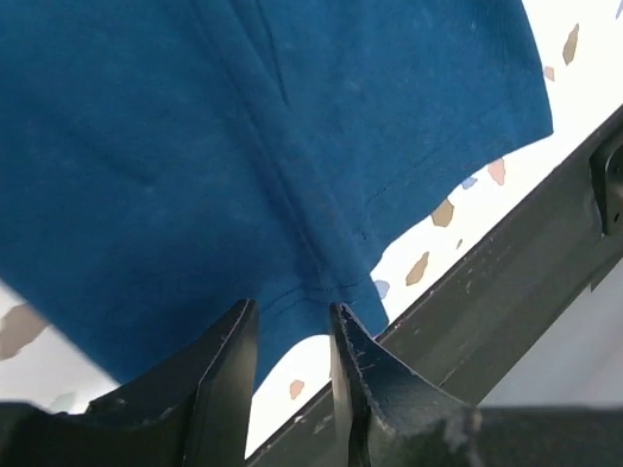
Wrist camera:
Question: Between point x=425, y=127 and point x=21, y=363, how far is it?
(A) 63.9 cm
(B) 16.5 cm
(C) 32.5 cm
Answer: B

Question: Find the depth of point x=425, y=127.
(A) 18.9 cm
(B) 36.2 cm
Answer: A

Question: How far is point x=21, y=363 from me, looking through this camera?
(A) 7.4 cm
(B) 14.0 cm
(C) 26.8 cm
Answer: B

